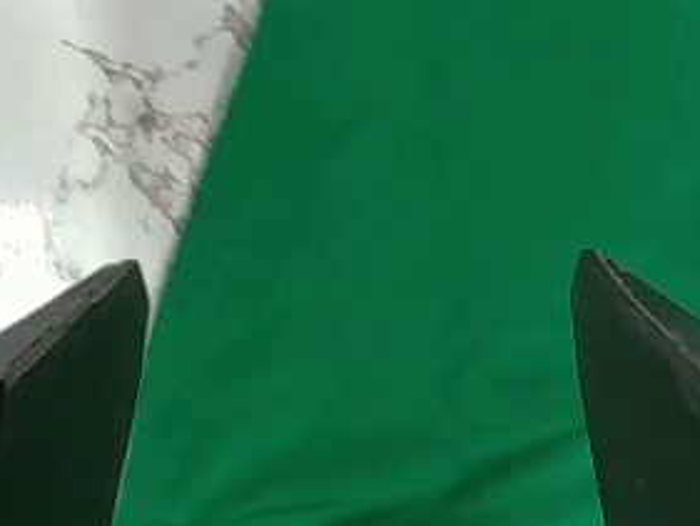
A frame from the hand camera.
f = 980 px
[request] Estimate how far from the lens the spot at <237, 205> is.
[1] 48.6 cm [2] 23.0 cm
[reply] 2
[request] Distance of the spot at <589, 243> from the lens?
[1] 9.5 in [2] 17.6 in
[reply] 1
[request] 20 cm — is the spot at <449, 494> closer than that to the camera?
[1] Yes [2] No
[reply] 2
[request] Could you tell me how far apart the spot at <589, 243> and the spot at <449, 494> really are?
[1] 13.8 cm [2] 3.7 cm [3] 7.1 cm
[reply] 3
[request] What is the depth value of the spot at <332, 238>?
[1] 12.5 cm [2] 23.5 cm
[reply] 2
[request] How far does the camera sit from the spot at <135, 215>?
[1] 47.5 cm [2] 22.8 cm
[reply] 2
